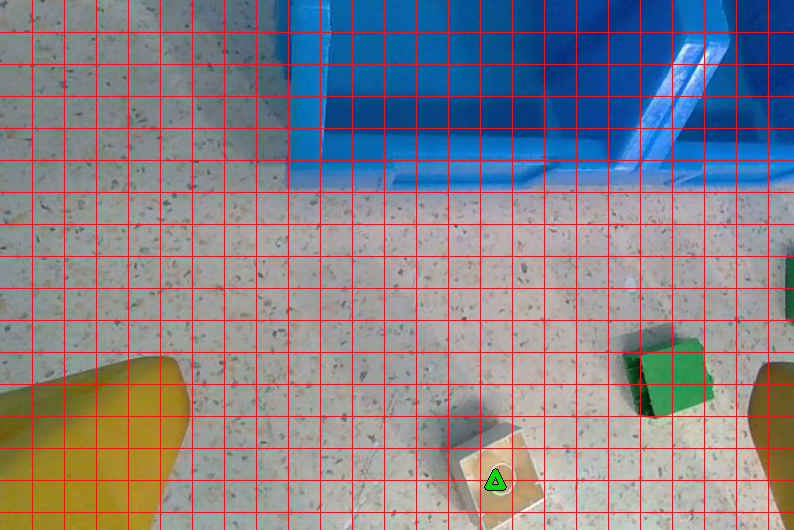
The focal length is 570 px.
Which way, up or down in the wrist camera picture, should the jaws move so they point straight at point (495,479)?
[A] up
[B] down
[B]
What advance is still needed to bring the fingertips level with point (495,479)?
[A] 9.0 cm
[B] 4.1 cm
[A]
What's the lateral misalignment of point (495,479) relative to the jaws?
1.3 cm right
